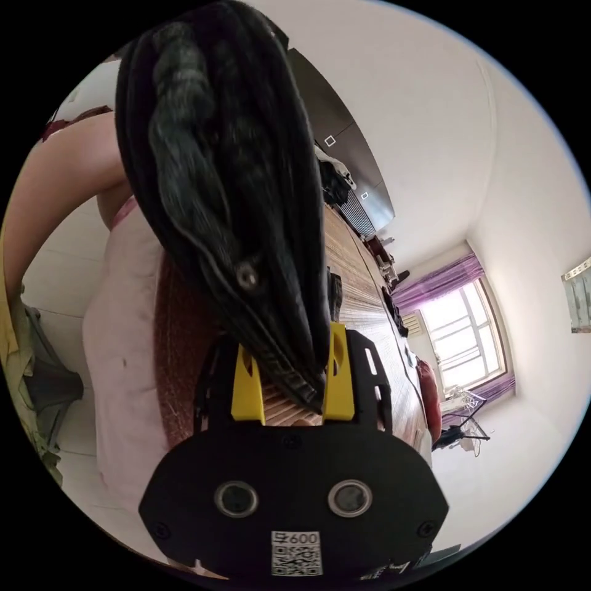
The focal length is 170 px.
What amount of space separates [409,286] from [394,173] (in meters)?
3.096

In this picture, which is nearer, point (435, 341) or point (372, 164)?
point (372, 164)

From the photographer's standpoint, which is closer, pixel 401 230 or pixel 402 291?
pixel 401 230

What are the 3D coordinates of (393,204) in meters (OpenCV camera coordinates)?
(1.323, -1.335, 1.933)

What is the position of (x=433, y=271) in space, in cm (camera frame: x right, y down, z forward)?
(340.2, -74.4, 345.9)

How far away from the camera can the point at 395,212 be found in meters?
2.095

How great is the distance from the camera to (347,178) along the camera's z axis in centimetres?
99.5

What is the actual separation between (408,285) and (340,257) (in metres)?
4.001

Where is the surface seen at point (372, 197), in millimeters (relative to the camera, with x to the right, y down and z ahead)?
(922, -1260, 1751)

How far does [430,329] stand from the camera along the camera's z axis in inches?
140.23

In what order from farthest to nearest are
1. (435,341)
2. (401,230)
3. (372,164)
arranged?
(435,341) > (401,230) > (372,164)

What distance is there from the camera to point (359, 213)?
1934mm

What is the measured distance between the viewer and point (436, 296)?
3369mm

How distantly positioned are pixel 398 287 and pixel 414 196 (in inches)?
106.17

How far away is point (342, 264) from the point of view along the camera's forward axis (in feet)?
2.596

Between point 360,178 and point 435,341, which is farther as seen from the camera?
point 435,341

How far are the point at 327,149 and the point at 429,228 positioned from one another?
257.4cm

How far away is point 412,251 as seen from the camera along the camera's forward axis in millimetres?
3162

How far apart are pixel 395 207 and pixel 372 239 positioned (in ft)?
2.142

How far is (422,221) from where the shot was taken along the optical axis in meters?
2.306

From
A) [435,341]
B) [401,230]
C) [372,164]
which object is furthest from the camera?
[435,341]

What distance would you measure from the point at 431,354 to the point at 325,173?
14.494ft

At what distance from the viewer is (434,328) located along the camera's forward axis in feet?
11.474
